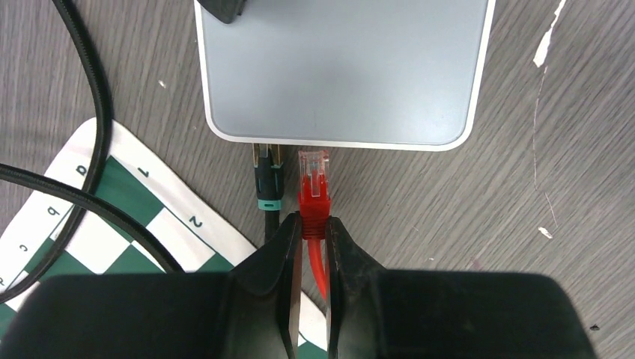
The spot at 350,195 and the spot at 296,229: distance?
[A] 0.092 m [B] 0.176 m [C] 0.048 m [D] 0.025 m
[C] 0.048 m
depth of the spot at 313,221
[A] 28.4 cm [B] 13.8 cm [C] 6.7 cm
[B] 13.8 cm
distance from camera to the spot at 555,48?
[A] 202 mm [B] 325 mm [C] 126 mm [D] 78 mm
[C] 126 mm
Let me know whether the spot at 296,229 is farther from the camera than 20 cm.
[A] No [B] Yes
[A] No
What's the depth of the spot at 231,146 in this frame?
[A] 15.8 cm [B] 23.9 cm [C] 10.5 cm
[A] 15.8 cm
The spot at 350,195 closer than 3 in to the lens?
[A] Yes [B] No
[B] No
